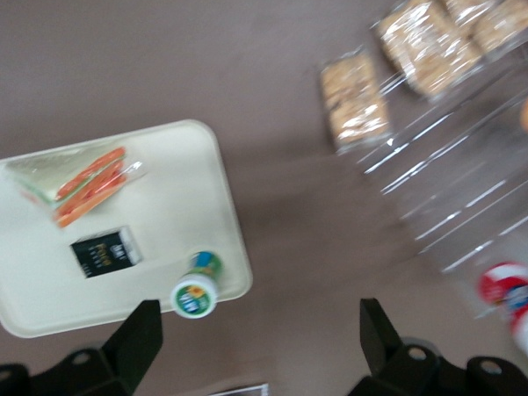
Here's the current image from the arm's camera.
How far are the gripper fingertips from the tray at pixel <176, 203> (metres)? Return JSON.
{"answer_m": 0.343}

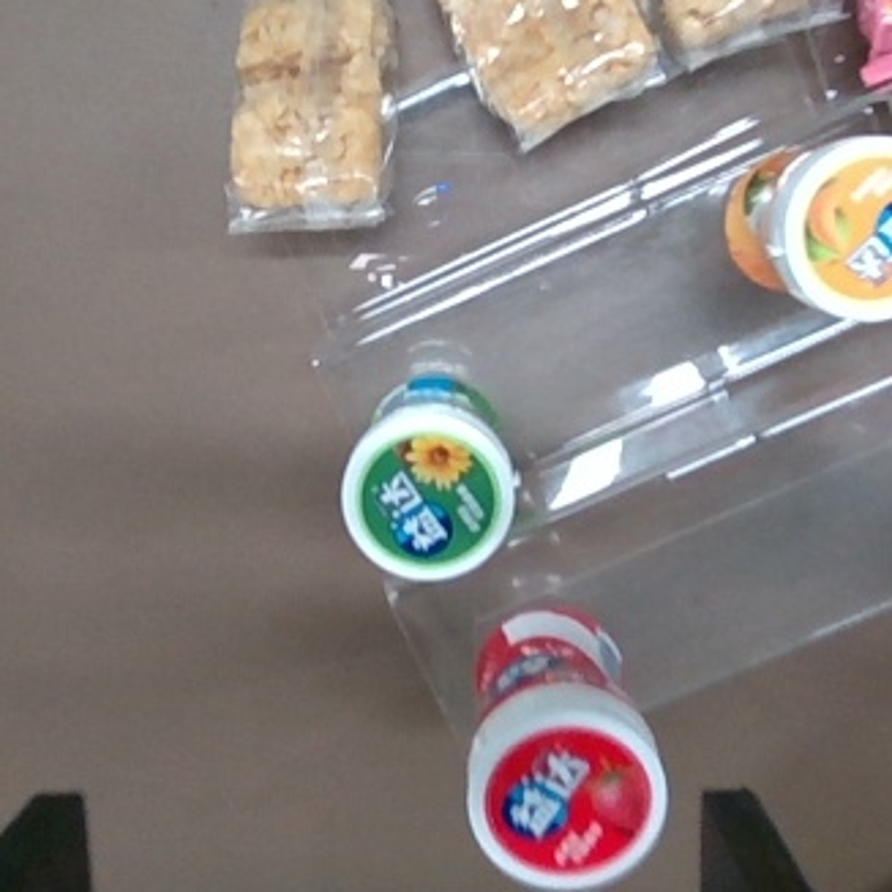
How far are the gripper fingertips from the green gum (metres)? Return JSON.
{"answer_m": 0.179}

